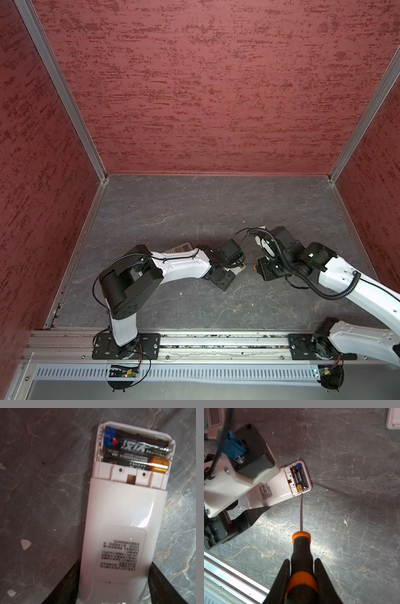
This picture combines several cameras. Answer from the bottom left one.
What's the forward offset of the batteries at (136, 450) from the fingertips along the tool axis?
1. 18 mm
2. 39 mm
1.
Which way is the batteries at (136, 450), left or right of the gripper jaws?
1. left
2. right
2.
